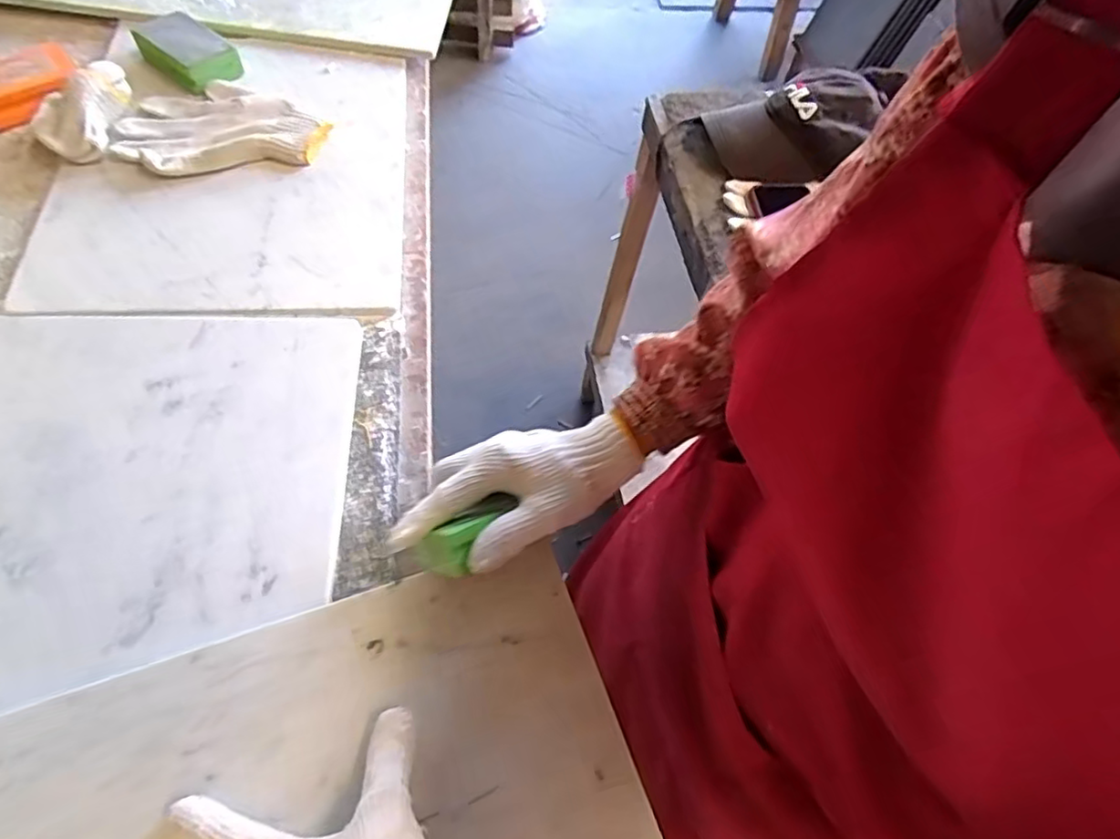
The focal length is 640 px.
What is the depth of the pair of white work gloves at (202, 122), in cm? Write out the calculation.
Endpoints: (40, 104), (321, 147)
Physical span ≈ 26.9 cm
Span in the image = √((321 - 40)² + (147 - 104)²) = 284 px
Depth = focal length · physical span / span in the image = 640 · 26.9 / 284 = 60.6 cm
